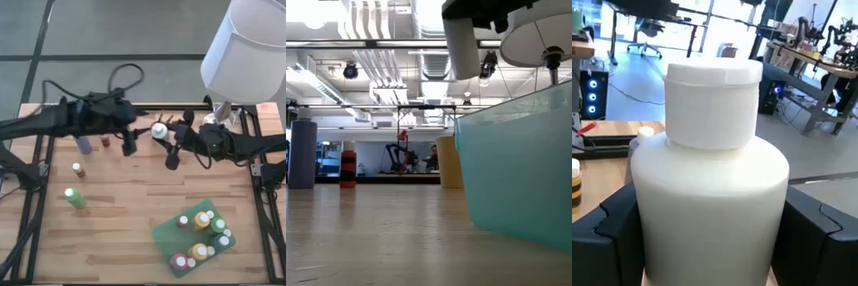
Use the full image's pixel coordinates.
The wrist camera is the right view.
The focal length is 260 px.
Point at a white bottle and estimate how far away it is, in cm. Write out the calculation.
Pixel: (708, 159)
Endpoints: (632, 171), (789, 171)
Apparent size = 789 - 632 = 157 px
Real size ≈ 4.3 cm
Depth = focal length · real size / apparent size = 260 · 4.3 / 157 = 7.1 cm
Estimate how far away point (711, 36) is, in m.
4.885
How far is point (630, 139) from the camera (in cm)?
66.5
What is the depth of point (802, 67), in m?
3.623
